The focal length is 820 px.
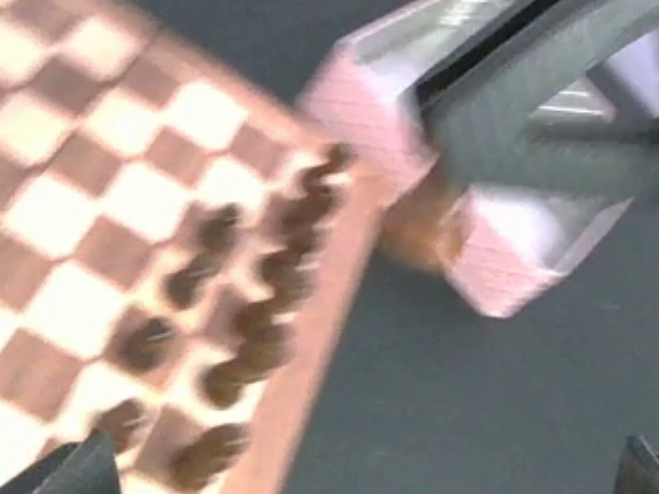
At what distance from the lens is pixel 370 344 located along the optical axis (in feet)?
1.328

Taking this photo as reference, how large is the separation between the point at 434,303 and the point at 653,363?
0.539 ft

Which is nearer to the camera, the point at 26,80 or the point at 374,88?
the point at 26,80

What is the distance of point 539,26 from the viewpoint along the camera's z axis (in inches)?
5.37

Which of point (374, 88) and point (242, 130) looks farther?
point (374, 88)

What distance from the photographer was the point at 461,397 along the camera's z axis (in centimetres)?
41.6

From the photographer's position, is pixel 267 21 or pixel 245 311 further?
pixel 267 21

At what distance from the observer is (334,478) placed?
35.8cm

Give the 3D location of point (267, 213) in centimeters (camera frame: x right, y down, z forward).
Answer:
(-2.8, -1.6, 38.3)

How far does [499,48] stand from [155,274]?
0.226 metres

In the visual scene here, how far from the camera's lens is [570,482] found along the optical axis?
1.382 ft

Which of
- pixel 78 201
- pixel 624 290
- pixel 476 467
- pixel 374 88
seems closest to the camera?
pixel 78 201

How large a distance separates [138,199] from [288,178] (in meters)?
0.080

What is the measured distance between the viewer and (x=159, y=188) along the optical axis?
0.360 meters

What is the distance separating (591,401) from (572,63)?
36.5 cm

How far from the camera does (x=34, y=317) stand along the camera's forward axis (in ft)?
1.000

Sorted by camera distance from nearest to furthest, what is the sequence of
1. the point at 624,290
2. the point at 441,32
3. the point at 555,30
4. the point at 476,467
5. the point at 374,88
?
1. the point at 555,30
2. the point at 476,467
3. the point at 374,88
4. the point at 624,290
5. the point at 441,32

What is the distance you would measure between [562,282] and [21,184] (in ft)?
1.045

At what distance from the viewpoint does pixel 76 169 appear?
34.4 cm

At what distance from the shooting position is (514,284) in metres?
0.433

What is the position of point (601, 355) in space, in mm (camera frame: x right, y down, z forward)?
(162, 64, 483)

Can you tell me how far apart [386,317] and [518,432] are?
0.296ft

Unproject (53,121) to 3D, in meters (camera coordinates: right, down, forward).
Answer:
(-0.117, -0.054, 0.351)
